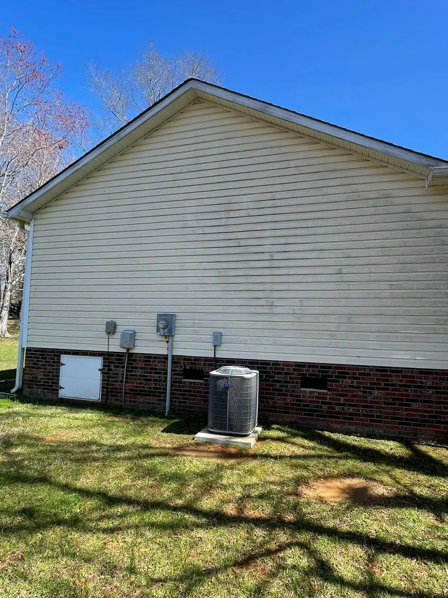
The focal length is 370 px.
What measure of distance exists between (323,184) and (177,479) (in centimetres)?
458

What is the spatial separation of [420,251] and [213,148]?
3.78 meters

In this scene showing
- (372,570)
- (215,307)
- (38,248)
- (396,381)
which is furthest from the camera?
(38,248)

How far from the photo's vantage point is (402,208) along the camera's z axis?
5.27 meters

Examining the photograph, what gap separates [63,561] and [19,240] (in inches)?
982

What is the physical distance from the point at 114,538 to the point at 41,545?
518mm

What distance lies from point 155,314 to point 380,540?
4.83 meters

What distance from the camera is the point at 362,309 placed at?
538cm

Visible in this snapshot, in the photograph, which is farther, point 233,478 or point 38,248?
point 38,248

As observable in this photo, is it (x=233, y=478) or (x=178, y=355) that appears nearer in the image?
(x=233, y=478)

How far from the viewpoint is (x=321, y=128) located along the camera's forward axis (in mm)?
5490

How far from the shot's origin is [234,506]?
3.34 metres

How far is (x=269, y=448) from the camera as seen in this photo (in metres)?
4.79

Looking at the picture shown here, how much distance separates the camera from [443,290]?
5018 mm

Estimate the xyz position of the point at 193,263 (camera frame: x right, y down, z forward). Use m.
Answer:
(-0.51, -0.60, 6.42)

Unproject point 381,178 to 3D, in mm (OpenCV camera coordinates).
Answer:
(2323, -1773, 5395)

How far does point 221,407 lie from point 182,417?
136 cm

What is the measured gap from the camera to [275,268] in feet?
19.3

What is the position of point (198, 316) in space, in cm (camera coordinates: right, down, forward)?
(-42, 30, 633)

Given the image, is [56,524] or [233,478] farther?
[233,478]

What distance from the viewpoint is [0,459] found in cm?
434

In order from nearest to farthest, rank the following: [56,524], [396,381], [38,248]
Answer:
[56,524], [396,381], [38,248]

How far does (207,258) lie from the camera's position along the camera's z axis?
634 cm
